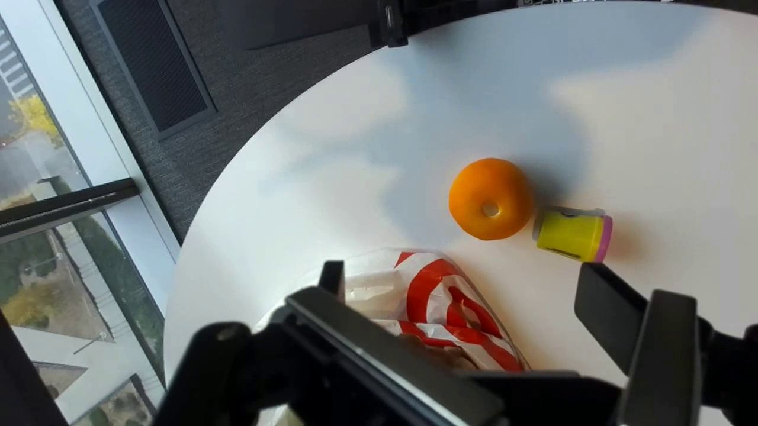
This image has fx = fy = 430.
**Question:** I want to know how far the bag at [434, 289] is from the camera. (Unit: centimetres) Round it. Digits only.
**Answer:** 42

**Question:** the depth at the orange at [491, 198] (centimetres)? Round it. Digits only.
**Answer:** 38

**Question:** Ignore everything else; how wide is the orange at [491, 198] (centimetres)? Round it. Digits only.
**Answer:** 7

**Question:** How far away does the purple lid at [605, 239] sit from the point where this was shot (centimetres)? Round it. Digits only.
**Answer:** 36

